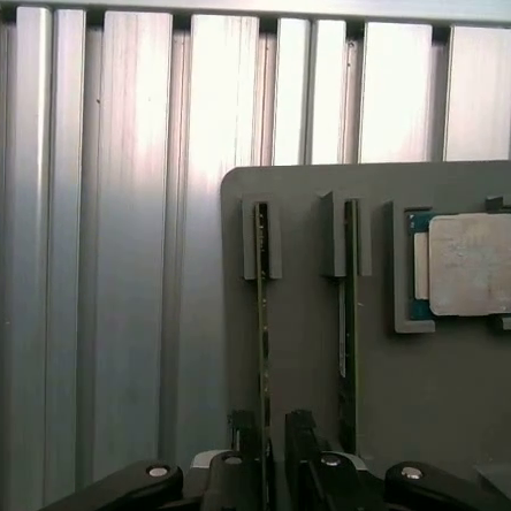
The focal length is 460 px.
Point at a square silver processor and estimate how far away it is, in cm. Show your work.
Pixel: (474, 259)
Edges: (477, 214), (477, 315)
Size in the image = 315 - 214 = 101 px
True size ≈ 4.3 cm
Distance = focal length × true size / size in the image = 460 × 4.3 / 101 = 19.6 cm
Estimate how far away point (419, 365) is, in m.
0.20
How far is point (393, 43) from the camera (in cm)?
20.8
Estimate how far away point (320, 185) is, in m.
0.20
